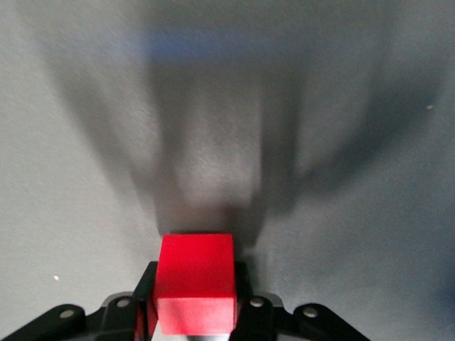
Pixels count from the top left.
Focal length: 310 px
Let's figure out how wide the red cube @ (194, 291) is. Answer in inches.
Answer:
Best guess: 1.3in.
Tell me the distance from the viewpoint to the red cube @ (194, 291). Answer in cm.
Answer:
Roughly 12.4cm from the viewpoint.
